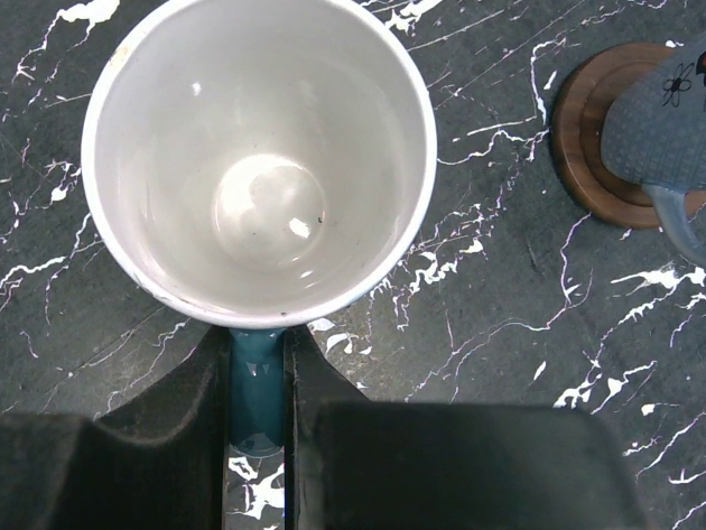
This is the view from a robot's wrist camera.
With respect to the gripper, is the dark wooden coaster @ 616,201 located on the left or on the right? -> Right, as far as I can tell.
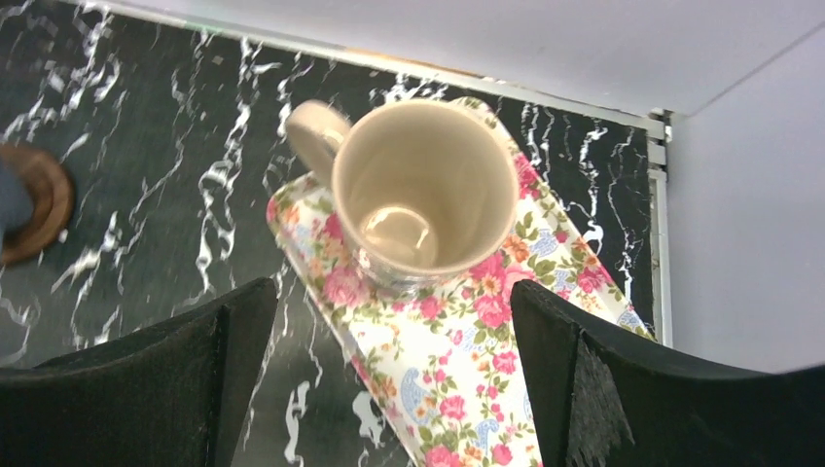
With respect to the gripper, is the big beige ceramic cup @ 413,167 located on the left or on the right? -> Right, as far as I can tell.
